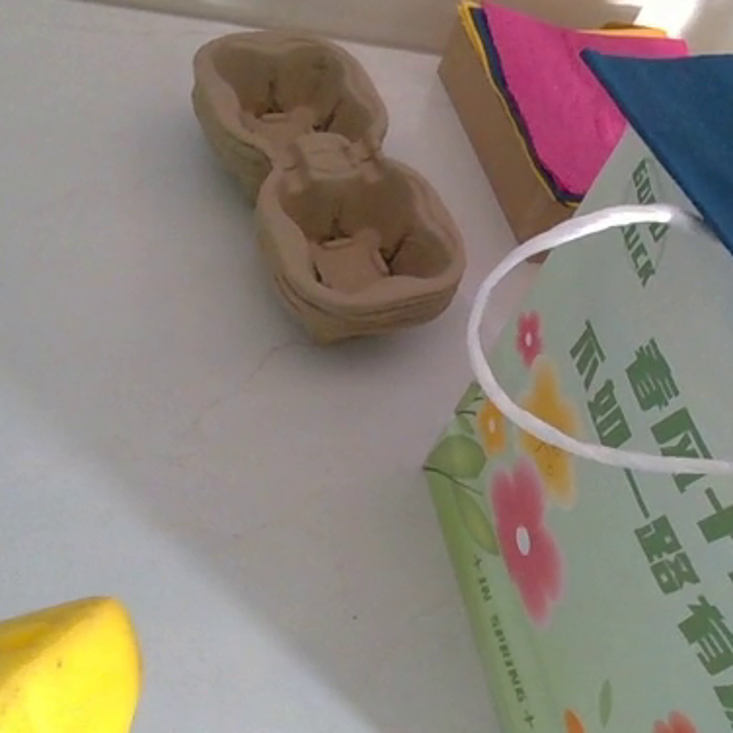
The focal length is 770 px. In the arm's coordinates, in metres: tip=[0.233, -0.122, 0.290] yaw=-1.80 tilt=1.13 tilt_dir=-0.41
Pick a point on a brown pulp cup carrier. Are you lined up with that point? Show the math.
Brown pulp cup carrier: at (361, 242)
Spot straight below the gripper: below the picture
Gap right in the picture: about 0.023 m
Gap up in the picture: about 0.302 m
Picture right, in the arm's axes = (cos(yaw), sin(yaw)) = (cos(-1.80), sin(-1.80)) = (-0.227, -0.974)
Picture up, in the arm's axes = (-sin(yaw), cos(yaw)) = (0.974, -0.227)
Move = gap right * picture right + gap up * picture up = 0.023 * (-0.227, -0.974) + 0.302 * (0.974, -0.227) = (0.289, -0.091) m
New position = tip + move = (0.233, -0.122) + (0.289, -0.091) = (0.522, -0.213) m
Distance to move = sqrt(0.289^2 + (-0.091)^2) = 0.303 m
Lined up (within 0.02 m)? 0.303 >= 0.02, so no
